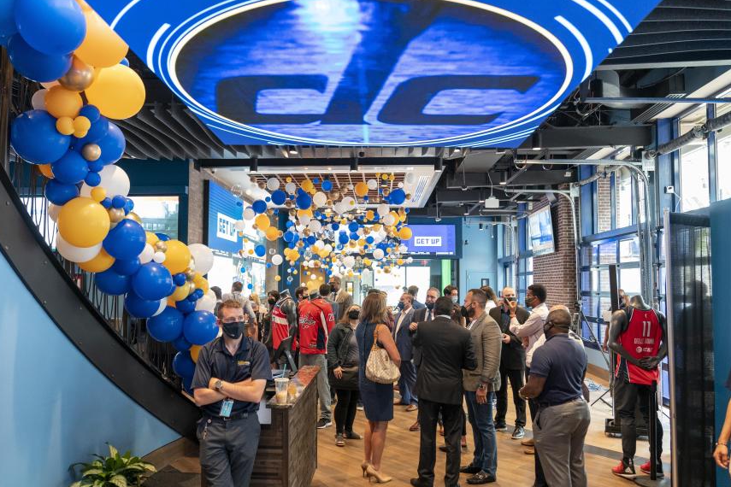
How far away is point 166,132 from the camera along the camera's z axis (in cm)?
794

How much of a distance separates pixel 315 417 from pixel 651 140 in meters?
6.47

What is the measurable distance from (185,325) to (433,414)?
208cm

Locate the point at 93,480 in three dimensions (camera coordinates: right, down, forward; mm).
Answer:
(-1781, 1553, 3407)

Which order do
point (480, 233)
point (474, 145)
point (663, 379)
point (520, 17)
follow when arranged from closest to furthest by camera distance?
point (520, 17)
point (474, 145)
point (663, 379)
point (480, 233)

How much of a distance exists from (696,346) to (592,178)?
6.99 m

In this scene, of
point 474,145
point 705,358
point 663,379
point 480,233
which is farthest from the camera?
point 480,233

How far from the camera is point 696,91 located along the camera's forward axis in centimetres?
669

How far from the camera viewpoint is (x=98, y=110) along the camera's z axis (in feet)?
10.0

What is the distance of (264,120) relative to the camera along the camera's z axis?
4.35 meters

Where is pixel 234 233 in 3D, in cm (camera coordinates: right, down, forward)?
(-323, -24, 1308)

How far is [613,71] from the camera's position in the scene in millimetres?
6405

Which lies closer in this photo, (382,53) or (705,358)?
(382,53)

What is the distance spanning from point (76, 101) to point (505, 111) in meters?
2.90

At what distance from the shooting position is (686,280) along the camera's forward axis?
377cm

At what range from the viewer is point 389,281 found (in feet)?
71.5

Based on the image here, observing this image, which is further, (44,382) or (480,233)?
(480,233)

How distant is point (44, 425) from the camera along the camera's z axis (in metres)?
3.19

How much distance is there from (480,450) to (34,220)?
393 cm

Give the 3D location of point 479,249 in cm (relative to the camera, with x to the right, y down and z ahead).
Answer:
(417, 24, 1980)

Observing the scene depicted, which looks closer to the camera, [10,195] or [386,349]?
[10,195]

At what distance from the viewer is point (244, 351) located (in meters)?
3.08

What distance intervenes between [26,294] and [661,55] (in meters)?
5.54
